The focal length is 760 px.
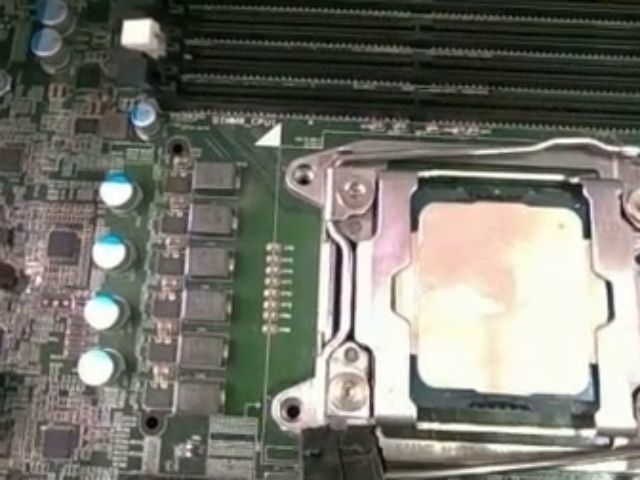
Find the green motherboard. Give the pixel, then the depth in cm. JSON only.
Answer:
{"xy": [67, 160], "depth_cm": 18.8}

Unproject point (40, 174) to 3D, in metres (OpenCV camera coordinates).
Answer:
(-0.070, -0.016, 0.187)

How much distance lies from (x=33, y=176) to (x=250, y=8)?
71mm

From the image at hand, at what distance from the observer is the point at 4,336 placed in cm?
18.0

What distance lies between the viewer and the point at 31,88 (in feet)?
0.627

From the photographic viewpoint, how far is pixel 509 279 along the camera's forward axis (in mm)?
177

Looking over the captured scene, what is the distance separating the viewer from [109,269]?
176 mm

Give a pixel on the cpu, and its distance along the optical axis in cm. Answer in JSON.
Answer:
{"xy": [505, 294], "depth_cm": 17.6}

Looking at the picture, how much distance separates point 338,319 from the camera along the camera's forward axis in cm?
17.9

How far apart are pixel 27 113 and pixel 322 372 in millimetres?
99

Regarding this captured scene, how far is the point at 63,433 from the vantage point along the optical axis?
0.176 metres

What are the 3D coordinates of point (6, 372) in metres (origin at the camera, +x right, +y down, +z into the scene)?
(-0.074, 0.031, 0.178)

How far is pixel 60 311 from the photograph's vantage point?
0.181 meters

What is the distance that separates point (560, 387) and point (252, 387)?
69 millimetres

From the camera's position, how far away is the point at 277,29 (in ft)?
0.628
